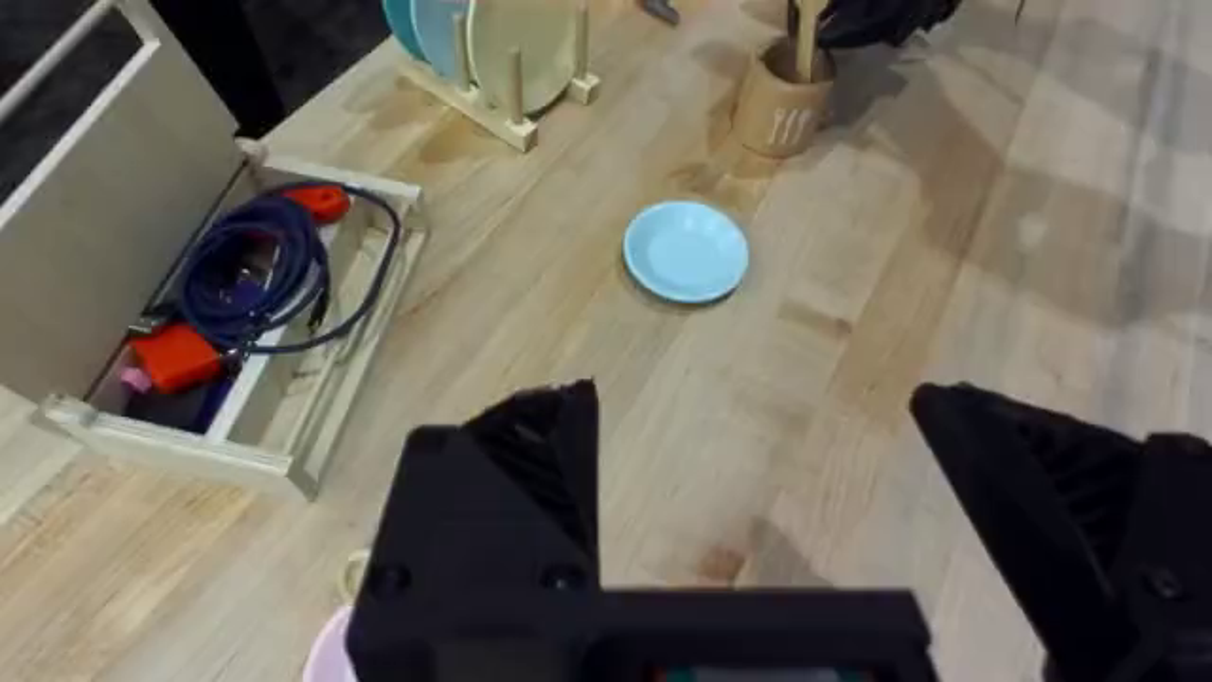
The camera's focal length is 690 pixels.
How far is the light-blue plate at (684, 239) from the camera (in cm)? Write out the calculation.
True size ≈ 7.8 cm
Opposite edges: (623, 251), (747, 251)
Apparent size = 747 - 623 = 124 px
Depth = focal length · true size / apparent size = 690 · 7.8 / 124 = 43.4 cm
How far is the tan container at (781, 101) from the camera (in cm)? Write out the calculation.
True size ≈ 5.7 cm
Opposite edges: (744, 85), (822, 114)
Apparent size = √((822 - 744)² + (114 - 85)²) = 83 px
Depth = focal length · true size / apparent size = 690 · 5.7 / 83 = 47.4 cm
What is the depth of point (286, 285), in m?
0.353
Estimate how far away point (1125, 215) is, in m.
0.490
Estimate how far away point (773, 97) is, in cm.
46.2
